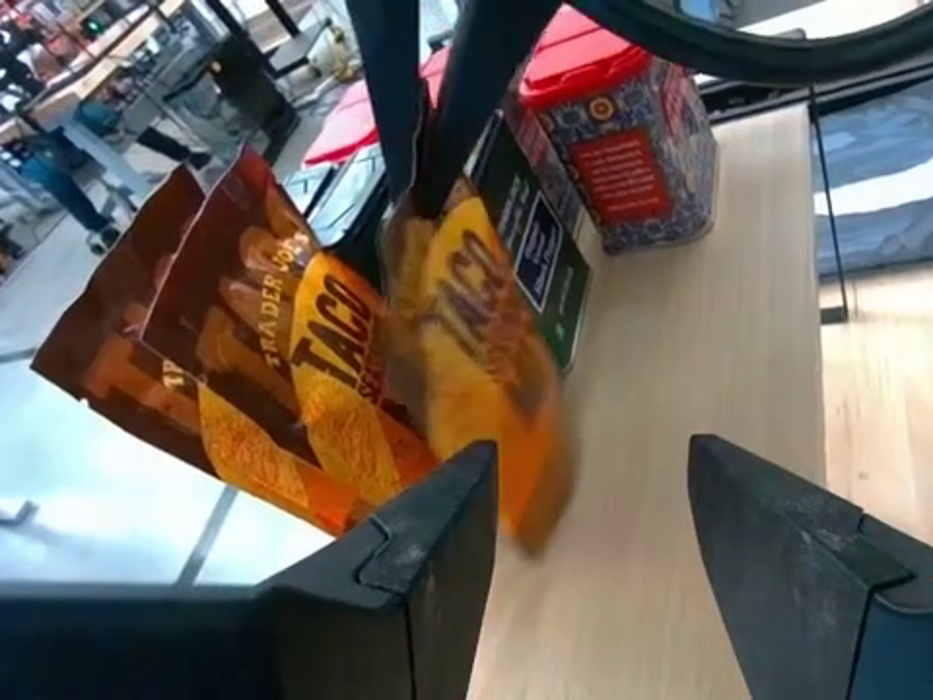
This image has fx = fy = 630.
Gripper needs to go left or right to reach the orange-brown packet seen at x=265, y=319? That's left.
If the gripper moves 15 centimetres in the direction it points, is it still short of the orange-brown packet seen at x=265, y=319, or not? No
